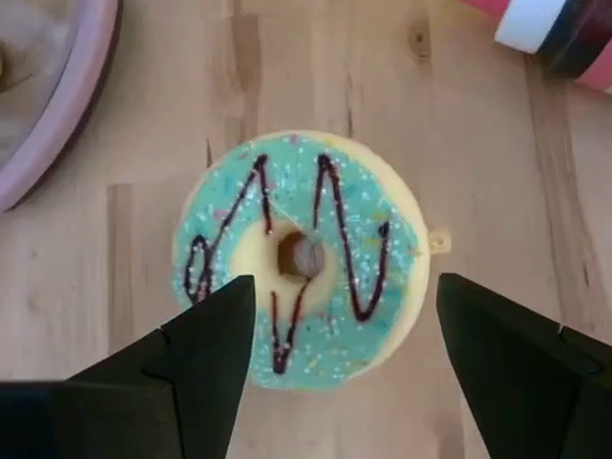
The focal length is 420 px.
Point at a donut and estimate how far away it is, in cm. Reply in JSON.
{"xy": [302, 218], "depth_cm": 12.6}
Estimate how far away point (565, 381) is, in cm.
6.1
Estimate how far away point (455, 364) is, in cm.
9.6
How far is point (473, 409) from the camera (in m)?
0.089
